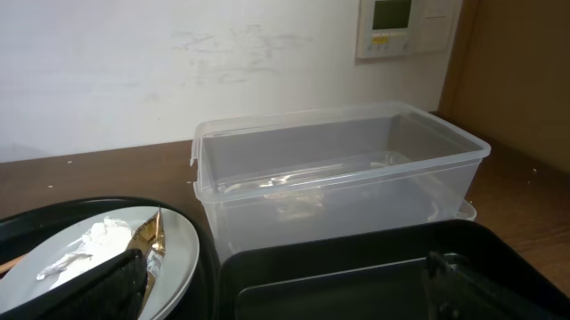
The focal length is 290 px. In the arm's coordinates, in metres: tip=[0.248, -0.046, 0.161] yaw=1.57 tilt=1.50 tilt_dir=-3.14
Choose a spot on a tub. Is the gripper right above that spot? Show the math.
Tub: at (338, 178)
Going straight down, the gripper lands: below the picture
Offset right in the picture: about 0.050 m
Offset up in the picture: about 0.170 m
Picture right, in the arm's axes = (cos(yaw), sin(yaw)) = (cos(1.57), sin(1.57)) = (0.001, 1.000)
Picture up, in the arm's axes = (-sin(yaw), cos(yaw)) = (-1.000, 0.001)
Move = offset right * picture right + offset up * picture up = 0.050 * (0.001, 1.000) + 0.170 * (-1.000, 0.001) = (-0.170, 0.050) m
Goal = tip + move = (0.248, -0.046) + (-0.170, 0.050) = (0.078, 0.004) m
Distance to move = sqrt((-0.170)^2 + 0.050^2) = 0.177 m
Lined up (within 0.02 m)? 0.177 >= 0.02, so no
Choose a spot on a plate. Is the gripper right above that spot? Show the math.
Plate: at (178, 258)
Going straight down, the gripper lands: below the picture
Offset right in the picture: about -0.119 m
Offset up in the picture: about 0.153 m
Picture right, in the arm's axes = (cos(yaw), sin(yaw)) = (cos(1.57), sin(1.57)) = (0.001, 1.000)
Picture up, in the arm's axes = (-sin(yaw), cos(yaw)) = (-1.000, 0.001)
Move = offset right * picture right + offset up * picture up = -0.119 * (0.001, 1.000) + 0.153 * (-1.000, 0.001) = (-0.153, -0.119) m
Goal = tip + move = (0.248, -0.046) + (-0.153, -0.119) = (0.095, -0.165) m
Distance to move = sqrt((-0.153)^2 + (-0.119)^2) = 0.194 m
Lined up (within 0.02 m)? 0.194 >= 0.02, so no
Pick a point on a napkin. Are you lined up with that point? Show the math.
Napkin: at (98, 240)
Going straight down, the gripper lands: below the picture
Offset right in the picture: about -0.228 m
Offset up in the picture: about 0.187 m
Picture right, in the arm's axes = (cos(yaw), sin(yaw)) = (cos(1.57), sin(1.57)) = (0.001, 1.000)
Picture up, in the arm's axes = (-sin(yaw), cos(yaw)) = (-1.000, 0.001)
Move = offset right * picture right + offset up * picture up = -0.228 * (0.001, 1.000) + 0.187 * (-1.000, 0.001) = (-0.187, -0.228) m
Goal = tip + move = (0.248, -0.046) + (-0.187, -0.228) = (0.061, -0.274) m
Distance to move = sqrt((-0.187)^2 + (-0.228)^2) = 0.295 m
Lined up (within 0.02 m)? 0.295 >= 0.02, so no
